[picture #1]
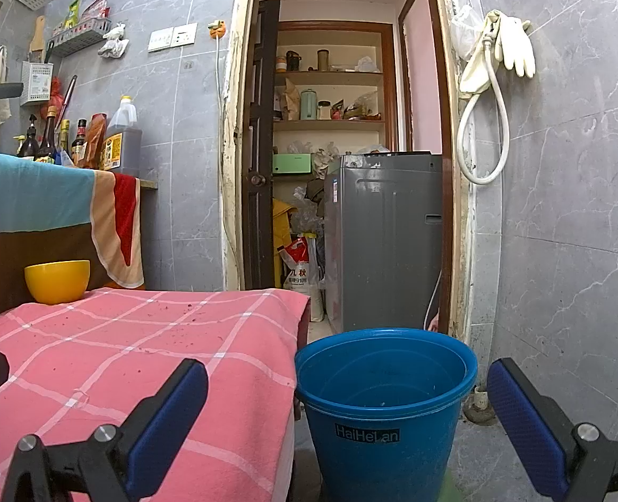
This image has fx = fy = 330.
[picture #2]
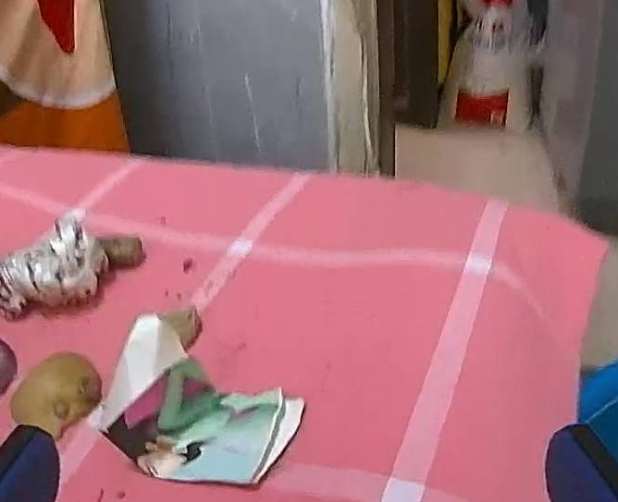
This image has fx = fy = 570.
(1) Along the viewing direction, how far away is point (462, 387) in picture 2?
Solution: 16 cm
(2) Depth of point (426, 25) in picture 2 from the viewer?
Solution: 135 cm
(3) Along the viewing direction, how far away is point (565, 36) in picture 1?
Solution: 46 cm
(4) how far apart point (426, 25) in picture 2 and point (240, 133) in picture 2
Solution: 84 cm
